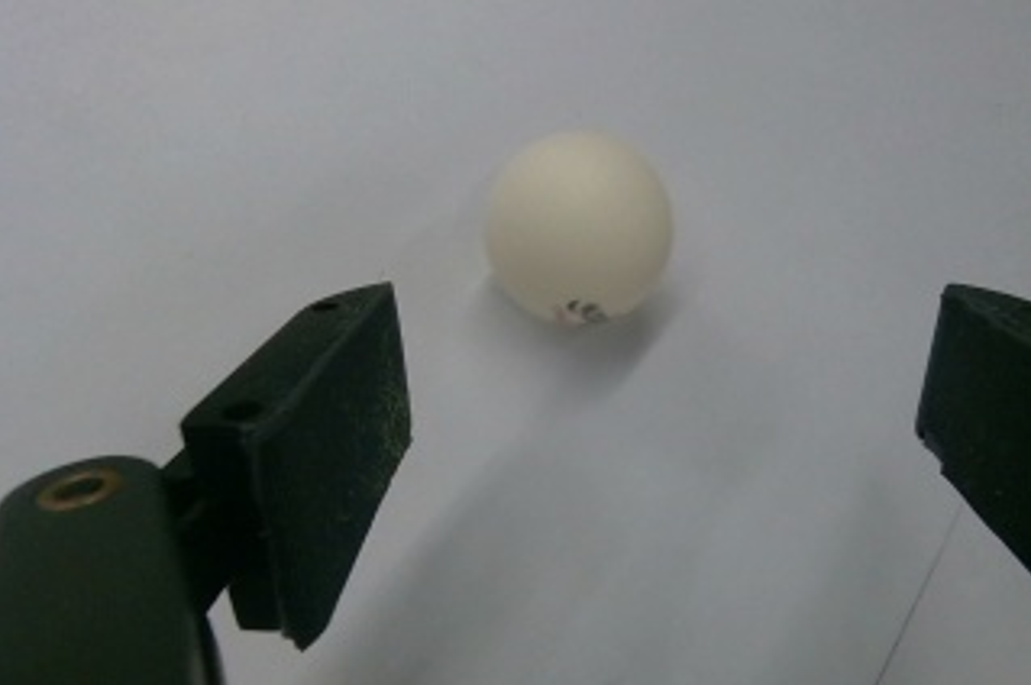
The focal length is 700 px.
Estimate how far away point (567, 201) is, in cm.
13.1
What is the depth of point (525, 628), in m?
0.128
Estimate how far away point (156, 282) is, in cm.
14.9
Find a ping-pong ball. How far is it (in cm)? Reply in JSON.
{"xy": [580, 211], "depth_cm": 13.1}
